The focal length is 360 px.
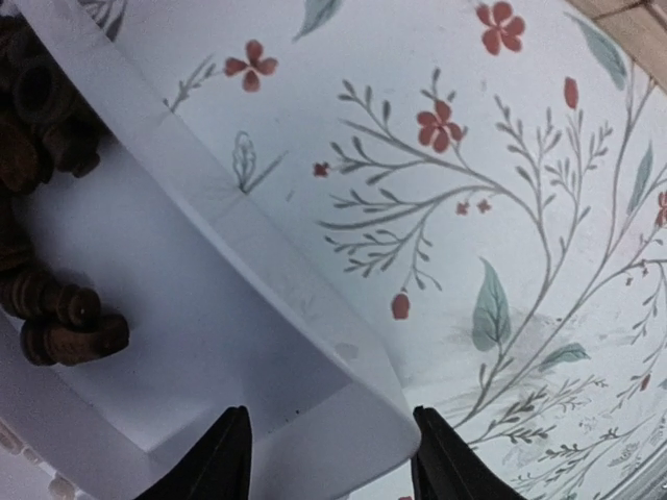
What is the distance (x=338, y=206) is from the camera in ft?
0.29

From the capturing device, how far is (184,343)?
0.11 metres

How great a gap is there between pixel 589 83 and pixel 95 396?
21.0 cm

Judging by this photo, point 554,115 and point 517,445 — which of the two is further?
point 517,445

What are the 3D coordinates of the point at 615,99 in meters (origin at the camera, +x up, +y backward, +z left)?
(0.047, -0.083, -0.093)

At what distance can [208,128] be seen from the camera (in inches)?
3.22

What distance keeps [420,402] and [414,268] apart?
4.8 cm

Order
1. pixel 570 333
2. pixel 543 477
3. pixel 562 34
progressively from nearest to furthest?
pixel 562 34
pixel 570 333
pixel 543 477

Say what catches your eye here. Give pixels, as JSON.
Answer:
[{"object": "white tray", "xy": [281, 313]}]

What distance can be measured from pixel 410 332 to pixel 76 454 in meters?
0.14

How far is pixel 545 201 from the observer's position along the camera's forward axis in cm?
9.2

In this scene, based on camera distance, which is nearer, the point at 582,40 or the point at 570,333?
the point at 582,40

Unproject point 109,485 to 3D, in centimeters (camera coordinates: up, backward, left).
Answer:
(-10.0, -10.4, 9.2)

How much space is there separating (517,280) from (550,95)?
5.7cm

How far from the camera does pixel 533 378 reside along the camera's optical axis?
0.360 feet

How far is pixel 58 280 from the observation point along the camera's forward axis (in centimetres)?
9.9

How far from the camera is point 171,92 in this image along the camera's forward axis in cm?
7.8

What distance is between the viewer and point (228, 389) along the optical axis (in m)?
0.11
